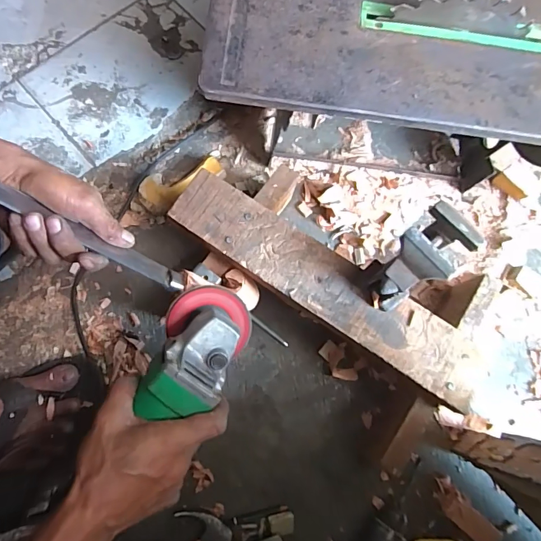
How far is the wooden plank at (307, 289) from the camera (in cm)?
48.5
